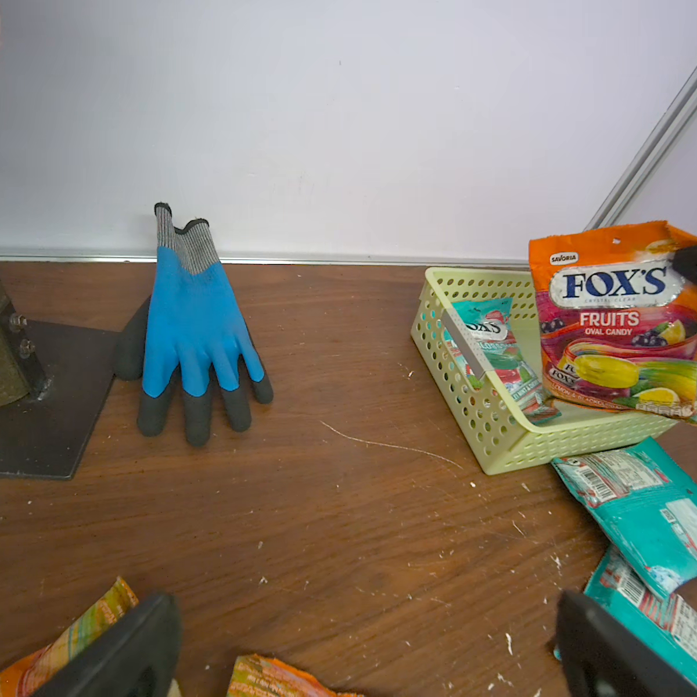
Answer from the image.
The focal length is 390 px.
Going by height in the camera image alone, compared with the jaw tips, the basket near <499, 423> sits higher.
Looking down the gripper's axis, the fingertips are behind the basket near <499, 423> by 232 millimetres.
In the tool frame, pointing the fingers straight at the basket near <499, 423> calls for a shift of 121 millimetres right and 102 millimetres down.
